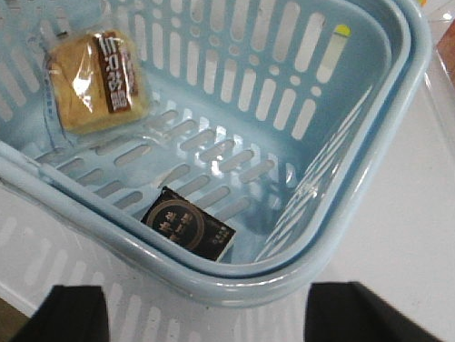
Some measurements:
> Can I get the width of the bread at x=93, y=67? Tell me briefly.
For the bread at x=93, y=67, the width is 7.9 cm.
